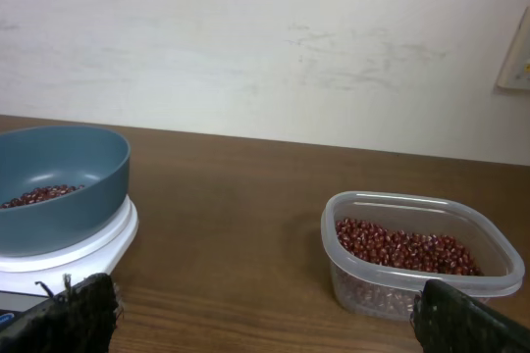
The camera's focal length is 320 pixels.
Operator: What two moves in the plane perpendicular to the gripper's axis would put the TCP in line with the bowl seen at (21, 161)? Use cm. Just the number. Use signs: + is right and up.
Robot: [-27.7, -5.9]
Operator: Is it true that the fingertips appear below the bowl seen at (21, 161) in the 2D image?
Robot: yes
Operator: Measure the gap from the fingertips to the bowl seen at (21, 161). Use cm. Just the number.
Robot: 37.7
